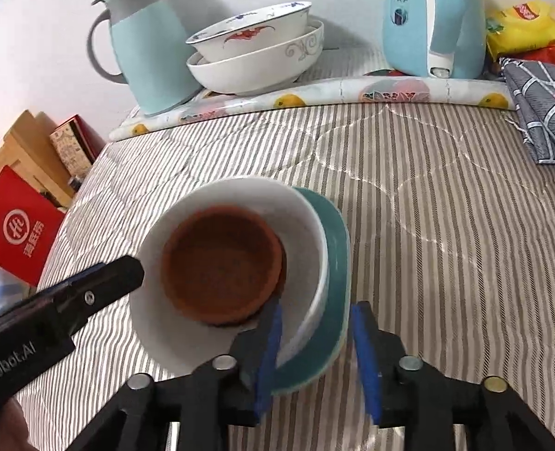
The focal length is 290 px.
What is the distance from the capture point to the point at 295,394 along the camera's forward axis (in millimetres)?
163

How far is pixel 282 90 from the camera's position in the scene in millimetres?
319

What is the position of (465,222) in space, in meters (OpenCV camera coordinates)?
(0.148, -0.004, 0.192)

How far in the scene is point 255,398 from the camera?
0.220ft

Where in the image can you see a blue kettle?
(432, 3)

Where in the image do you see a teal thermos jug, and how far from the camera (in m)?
(145, 45), 0.335 m

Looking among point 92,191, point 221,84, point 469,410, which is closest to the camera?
point 469,410

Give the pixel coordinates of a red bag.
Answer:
(15, 231)

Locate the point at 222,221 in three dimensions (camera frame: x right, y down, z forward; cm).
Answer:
(-3.3, -0.3, 17.1)

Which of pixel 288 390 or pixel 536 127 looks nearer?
pixel 288 390

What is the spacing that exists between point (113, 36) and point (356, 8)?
0.385m

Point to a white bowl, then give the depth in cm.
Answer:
(238, 194), 17.8 cm

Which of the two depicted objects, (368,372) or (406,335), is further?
(406,335)

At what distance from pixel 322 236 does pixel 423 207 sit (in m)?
0.123

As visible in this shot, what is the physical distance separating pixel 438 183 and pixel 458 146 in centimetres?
6.1

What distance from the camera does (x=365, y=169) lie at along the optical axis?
248 millimetres

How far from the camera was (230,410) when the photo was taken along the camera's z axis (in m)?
0.064

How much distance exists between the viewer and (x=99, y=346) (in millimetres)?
229

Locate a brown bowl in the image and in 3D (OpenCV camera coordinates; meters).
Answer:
[219,264], at (-0.035, 0.023, 0.170)

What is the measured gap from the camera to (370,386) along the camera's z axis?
0.071 meters

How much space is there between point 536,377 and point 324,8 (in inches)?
21.04

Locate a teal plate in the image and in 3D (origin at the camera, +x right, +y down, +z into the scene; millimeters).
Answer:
[334, 245], at (34, 12, 167)

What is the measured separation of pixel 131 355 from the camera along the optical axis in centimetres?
21.4
